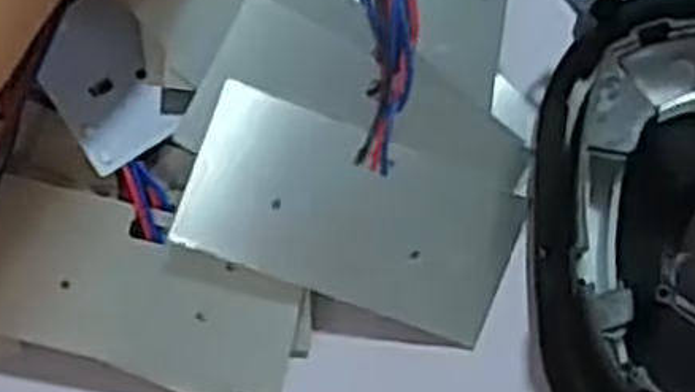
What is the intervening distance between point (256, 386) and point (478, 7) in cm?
13.6

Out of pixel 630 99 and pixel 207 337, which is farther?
pixel 207 337

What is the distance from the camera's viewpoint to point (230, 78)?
33.5 centimetres

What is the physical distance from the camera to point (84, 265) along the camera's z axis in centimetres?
35.6

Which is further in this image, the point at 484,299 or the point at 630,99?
the point at 484,299

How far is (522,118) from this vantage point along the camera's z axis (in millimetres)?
346

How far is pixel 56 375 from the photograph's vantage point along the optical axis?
372mm

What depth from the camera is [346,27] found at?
33.6 cm

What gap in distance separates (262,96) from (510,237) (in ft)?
0.29

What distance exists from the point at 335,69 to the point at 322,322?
0.08 meters

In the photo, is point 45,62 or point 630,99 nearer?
point 630,99

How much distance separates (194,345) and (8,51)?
0.11 metres

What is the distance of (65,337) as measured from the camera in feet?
1.19

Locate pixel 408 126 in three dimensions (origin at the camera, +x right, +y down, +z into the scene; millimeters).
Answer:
(18, -21, 340)

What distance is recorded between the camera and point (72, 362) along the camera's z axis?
368 mm

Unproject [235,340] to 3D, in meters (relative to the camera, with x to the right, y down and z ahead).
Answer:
(-0.035, 0.045, 0.353)

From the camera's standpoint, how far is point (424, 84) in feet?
1.12

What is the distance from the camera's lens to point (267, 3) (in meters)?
0.34

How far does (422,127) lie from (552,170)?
0.04 metres

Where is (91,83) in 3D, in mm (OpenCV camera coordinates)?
(-77, -34, 350)

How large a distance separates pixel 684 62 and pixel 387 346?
4.93 inches
